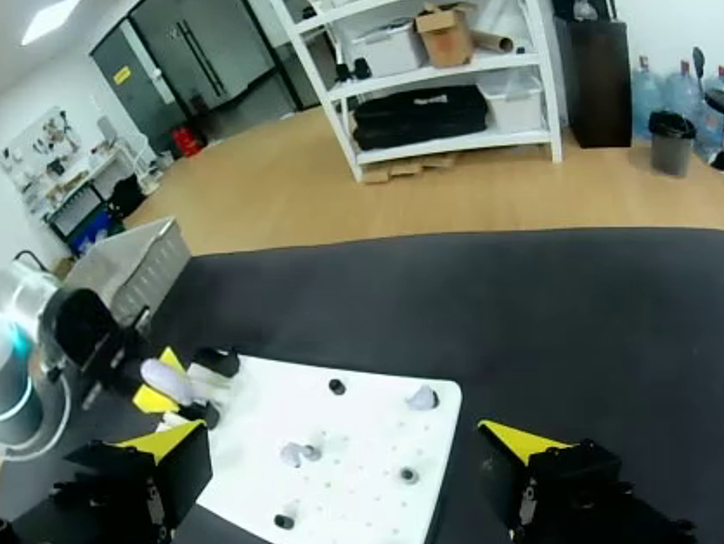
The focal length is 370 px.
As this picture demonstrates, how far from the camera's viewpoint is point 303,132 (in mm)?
3208

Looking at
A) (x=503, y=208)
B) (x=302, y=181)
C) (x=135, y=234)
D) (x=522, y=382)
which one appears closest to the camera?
(x=522, y=382)

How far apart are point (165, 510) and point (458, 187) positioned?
72.97 inches

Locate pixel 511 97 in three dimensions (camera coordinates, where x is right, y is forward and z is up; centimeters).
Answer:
(72.7, 154.1, 86.0)

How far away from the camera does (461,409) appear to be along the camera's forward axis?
0.837 feet

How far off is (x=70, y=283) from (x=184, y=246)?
341 millimetres

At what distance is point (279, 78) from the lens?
3.653 metres

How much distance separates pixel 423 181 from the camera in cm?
191.3

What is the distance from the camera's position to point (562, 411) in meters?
0.223

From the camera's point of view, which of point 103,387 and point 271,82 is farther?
point 271,82

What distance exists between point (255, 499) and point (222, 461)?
55 mm

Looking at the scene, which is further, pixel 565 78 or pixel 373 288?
pixel 565 78

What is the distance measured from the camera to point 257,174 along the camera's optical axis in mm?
2857

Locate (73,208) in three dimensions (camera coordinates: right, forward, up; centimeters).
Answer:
(-328.1, 321.1, 80.7)

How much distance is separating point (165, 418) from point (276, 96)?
423.3 cm

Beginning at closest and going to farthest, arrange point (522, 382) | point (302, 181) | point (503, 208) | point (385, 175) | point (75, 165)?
point (522, 382), point (503, 208), point (385, 175), point (302, 181), point (75, 165)

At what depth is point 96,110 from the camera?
3533 millimetres

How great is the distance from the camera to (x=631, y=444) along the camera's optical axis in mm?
182

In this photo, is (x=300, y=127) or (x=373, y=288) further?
(x=300, y=127)

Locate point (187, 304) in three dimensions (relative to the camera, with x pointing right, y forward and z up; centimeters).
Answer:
(-25.4, 49.4, -4.4)

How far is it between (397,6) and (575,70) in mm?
997

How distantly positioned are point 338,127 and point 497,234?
1767 millimetres

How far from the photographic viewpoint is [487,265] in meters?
0.348
